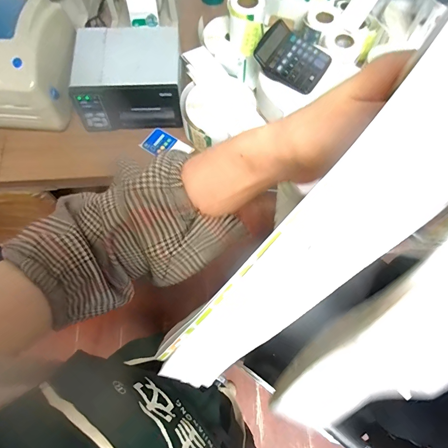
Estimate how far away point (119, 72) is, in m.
0.654
